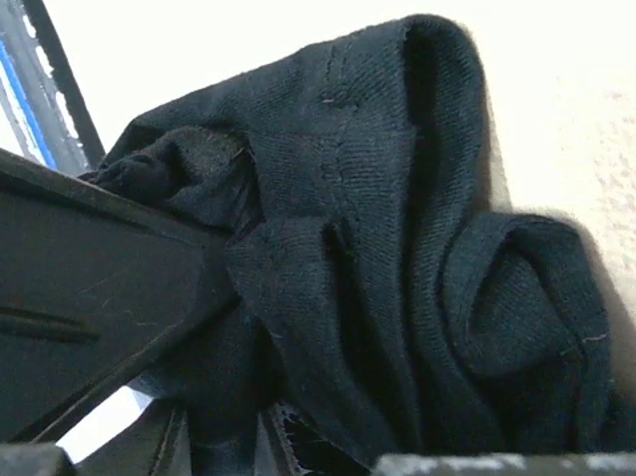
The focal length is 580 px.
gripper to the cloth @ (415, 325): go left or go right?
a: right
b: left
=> a: right
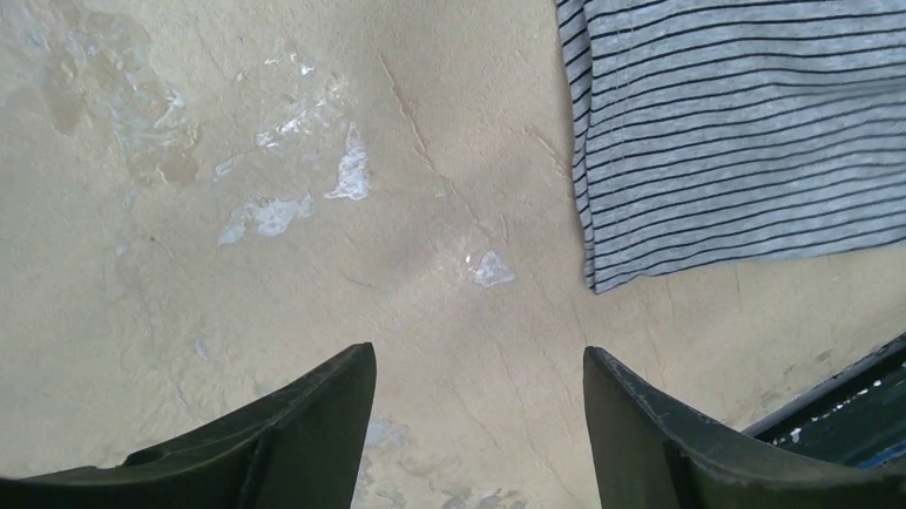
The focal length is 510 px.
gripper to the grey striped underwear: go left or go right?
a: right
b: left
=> a: right
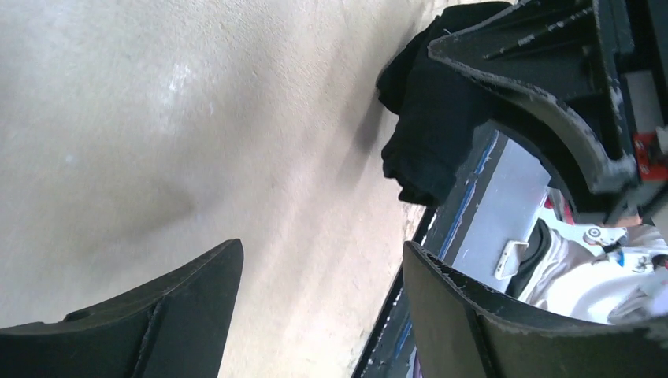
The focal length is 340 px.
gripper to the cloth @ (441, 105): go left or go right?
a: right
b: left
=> a: right
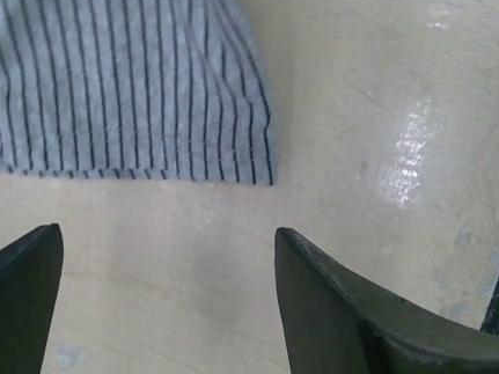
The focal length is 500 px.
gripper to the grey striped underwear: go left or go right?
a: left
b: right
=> a: left
